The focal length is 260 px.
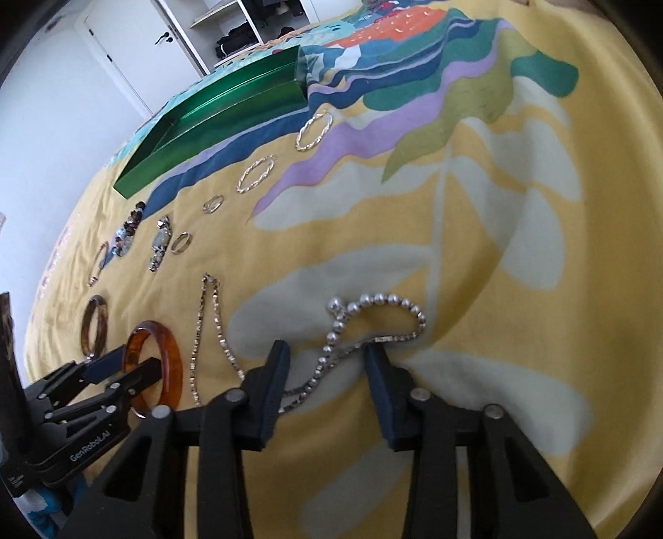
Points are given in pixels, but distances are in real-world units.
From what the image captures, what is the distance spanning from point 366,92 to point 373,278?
17.6 cm

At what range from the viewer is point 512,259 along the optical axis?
79 mm

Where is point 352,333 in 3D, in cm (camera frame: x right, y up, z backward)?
(1.0, -2.3, -10.4)

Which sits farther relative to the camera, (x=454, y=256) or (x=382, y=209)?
(x=382, y=209)

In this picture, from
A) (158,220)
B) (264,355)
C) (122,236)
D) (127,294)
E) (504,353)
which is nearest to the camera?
(504,353)

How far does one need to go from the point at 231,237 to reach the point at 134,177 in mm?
253

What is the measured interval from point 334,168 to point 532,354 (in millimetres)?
134

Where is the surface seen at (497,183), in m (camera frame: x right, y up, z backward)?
(0.076, 0.043, -0.089)

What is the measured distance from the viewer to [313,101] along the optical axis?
0.640 ft

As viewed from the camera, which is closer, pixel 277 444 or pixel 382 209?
pixel 277 444

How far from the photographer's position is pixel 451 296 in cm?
9.0

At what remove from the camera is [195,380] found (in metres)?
0.12

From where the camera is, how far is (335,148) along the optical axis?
148 mm

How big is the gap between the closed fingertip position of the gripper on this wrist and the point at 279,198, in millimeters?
91

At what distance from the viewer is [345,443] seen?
0.288 feet

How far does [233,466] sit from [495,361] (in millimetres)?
87

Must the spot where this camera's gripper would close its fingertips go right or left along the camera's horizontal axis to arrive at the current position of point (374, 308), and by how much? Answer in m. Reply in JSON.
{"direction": "right", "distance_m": 0.018}

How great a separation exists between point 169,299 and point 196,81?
222.6 centimetres

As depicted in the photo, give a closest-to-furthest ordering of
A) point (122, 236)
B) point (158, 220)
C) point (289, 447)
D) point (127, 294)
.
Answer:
point (289, 447) → point (127, 294) → point (158, 220) → point (122, 236)

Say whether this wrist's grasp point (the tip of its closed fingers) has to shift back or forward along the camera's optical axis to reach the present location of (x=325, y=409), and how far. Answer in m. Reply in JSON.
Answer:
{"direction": "back", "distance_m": 0.033}

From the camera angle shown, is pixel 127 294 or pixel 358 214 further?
pixel 127 294

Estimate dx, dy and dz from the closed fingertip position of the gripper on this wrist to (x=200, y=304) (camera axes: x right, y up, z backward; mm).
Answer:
(-76, 22, -7)

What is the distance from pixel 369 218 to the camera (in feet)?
0.38

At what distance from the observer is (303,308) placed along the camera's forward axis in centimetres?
11.3

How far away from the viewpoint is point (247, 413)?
0.07m

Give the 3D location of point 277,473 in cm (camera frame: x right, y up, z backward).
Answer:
(-2.3, -8.9, -9.0)

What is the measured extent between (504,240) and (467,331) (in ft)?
0.13
